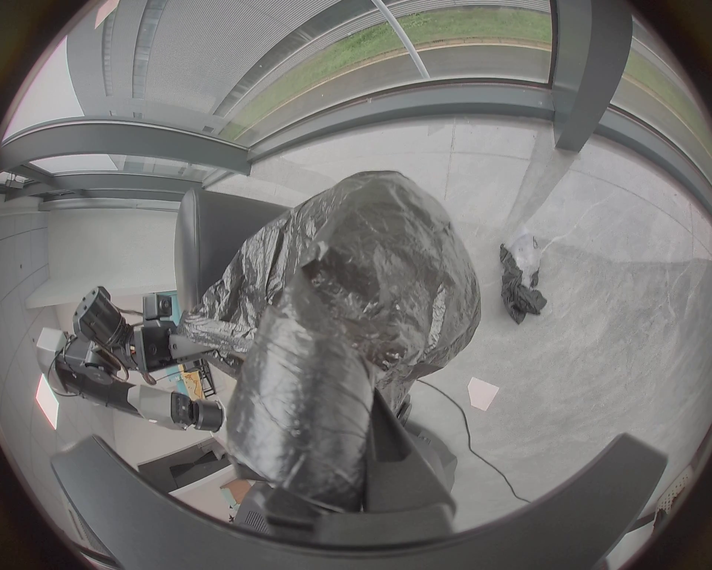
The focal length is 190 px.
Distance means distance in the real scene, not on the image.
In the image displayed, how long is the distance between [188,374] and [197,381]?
0.21 m

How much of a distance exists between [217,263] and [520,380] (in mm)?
719

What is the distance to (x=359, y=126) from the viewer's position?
53.6 centimetres

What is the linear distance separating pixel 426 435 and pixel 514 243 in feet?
1.95

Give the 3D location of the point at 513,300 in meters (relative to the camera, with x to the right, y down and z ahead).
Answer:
(0.301, 0.029, 0.304)

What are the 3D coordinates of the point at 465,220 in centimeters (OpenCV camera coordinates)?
(26.4, -15.6, 41.1)

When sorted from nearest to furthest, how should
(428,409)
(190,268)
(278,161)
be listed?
(190,268), (428,409), (278,161)

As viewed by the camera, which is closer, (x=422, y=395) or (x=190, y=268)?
(x=190, y=268)

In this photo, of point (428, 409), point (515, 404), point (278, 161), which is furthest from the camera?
point (278, 161)

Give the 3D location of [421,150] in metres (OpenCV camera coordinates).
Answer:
(0.180, -0.371, 0.443)

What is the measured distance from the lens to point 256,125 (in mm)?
670

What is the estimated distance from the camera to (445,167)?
417 mm

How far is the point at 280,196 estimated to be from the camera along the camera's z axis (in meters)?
0.82

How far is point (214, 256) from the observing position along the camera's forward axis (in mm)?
299

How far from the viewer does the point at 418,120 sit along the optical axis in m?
0.43

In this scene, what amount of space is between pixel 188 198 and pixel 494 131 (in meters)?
0.70

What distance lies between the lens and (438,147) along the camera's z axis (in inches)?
16.41

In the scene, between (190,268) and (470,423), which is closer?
(190,268)

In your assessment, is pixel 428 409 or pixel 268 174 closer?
pixel 428 409

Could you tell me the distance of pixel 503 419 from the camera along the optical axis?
1.238 feet

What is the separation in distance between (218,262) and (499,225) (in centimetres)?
59.1

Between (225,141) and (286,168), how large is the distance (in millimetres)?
495

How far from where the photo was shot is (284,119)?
2.092 feet
